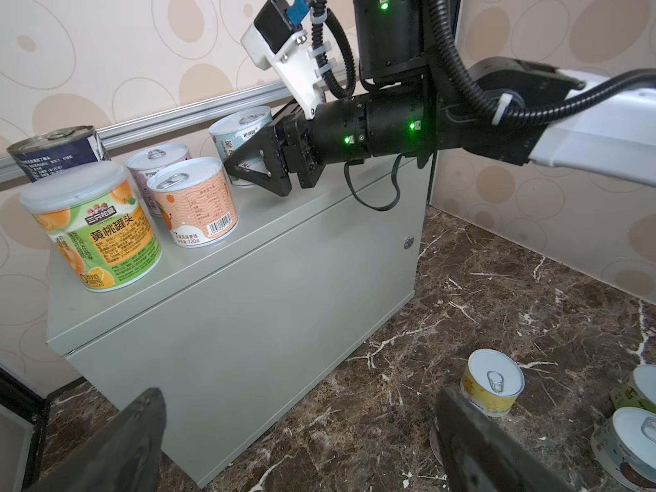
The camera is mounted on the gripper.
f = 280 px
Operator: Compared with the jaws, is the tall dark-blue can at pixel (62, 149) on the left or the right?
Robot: Left.
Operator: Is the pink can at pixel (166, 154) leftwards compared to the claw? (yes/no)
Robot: Yes.
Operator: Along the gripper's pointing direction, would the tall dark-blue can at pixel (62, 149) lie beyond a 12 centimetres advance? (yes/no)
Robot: Yes.
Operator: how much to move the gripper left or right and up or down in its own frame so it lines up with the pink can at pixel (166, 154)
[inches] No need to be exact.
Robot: Left: 6 inches, then up: 1 inch.
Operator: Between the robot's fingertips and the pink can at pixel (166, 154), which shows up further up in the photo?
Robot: In the photo, the pink can at pixel (166, 154) appears further up.
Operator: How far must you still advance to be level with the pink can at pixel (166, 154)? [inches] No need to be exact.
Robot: 12 inches.
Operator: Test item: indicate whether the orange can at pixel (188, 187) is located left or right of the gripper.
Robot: Left.
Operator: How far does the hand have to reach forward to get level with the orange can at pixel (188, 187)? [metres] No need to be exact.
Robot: 0.19 metres.
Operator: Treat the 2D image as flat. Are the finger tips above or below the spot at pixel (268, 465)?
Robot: In the 2D image, the finger tips are above the spot at pixel (268, 465).
